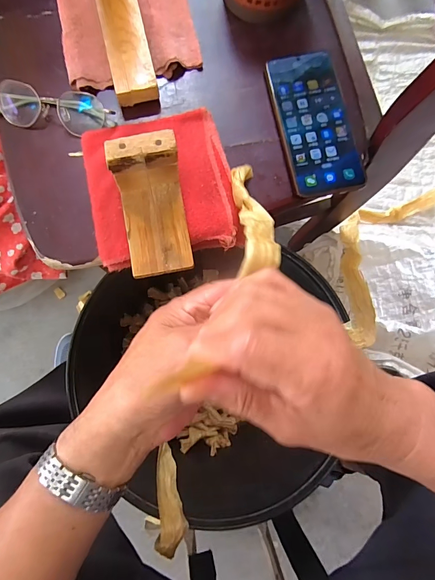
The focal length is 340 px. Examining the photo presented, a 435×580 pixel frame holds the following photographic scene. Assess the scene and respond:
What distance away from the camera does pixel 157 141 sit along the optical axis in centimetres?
27.7

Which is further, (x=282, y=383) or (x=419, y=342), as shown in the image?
(x=419, y=342)

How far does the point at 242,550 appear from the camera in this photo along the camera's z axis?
2.359 ft

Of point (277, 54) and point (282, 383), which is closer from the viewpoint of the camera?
point (282, 383)

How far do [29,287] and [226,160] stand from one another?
57.2 cm

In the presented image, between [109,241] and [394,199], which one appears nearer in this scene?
[109,241]

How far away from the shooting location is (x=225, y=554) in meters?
0.710

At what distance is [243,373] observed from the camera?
0.165 m

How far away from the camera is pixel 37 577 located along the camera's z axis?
0.204 m

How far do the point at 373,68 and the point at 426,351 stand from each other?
0.688 m

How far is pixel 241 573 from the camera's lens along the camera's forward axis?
27.61 inches

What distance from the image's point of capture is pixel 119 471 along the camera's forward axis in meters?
0.222

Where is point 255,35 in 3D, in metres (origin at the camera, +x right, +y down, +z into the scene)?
(0.043, -0.294, 0.390)

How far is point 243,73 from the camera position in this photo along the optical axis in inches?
15.21

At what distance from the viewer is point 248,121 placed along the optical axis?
0.381 meters

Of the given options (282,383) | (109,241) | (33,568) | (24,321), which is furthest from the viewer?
(24,321)

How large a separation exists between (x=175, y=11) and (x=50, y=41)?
0.150 m

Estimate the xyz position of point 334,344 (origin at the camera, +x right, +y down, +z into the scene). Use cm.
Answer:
(5.7, 2.7, 17.5)

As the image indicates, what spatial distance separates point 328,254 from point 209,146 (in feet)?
0.826

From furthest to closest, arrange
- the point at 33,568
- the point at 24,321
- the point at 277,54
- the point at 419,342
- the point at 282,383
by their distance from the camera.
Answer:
the point at 24,321
the point at 419,342
the point at 277,54
the point at 33,568
the point at 282,383

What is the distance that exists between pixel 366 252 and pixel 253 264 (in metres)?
0.447

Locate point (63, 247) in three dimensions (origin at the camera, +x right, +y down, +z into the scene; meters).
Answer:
(-0.163, -0.045, 0.346)

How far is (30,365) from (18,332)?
0.082 meters
